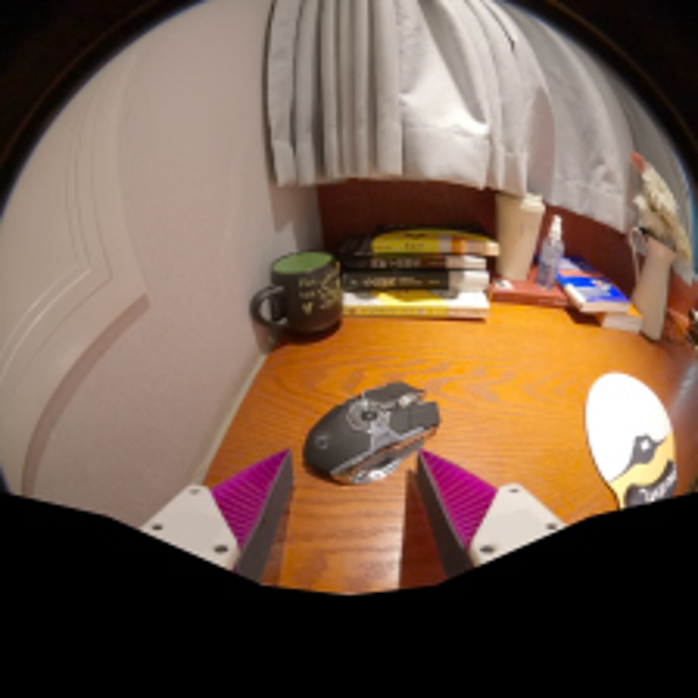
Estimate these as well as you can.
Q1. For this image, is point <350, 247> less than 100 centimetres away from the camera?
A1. Yep

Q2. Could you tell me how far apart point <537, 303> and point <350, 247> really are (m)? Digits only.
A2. 0.342

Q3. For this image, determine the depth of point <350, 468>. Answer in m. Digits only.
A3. 0.194

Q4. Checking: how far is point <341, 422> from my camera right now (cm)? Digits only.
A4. 21.0

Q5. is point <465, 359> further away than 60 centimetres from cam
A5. Nope

